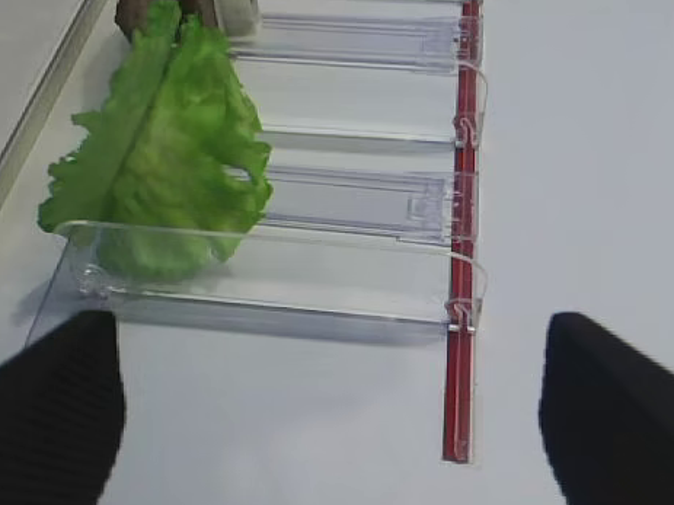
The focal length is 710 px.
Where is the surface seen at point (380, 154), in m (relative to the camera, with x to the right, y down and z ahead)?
(0.023, -0.050, 0.364)

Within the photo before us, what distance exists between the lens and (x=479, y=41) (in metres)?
0.408

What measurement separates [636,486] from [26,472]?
2.96 inches

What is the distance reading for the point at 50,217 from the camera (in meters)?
0.275

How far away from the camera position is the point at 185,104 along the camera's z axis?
0.287m

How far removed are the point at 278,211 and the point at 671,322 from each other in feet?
0.600

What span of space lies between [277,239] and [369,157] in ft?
0.220

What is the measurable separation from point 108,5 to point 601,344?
0.414 m

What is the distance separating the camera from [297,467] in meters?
0.282

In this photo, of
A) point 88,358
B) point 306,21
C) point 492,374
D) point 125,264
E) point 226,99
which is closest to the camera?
point 88,358

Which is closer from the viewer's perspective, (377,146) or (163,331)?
(163,331)

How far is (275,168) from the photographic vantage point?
1.189 feet

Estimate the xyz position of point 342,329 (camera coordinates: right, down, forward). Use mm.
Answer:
(3, 33, 313)

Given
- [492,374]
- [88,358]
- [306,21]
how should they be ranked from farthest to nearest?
[306,21], [492,374], [88,358]

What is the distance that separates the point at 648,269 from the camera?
32.3 centimetres

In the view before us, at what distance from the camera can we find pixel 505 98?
0.383m

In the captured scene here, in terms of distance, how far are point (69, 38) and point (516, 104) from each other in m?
0.259

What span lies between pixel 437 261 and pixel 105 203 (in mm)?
150

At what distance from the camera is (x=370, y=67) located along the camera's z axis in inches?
15.75

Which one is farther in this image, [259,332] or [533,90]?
[533,90]

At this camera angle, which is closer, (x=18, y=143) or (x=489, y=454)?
(x=489, y=454)

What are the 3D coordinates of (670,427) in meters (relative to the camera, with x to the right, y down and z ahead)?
(0.038, 0.020, 0.083)

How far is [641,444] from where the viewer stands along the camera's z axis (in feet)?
0.293
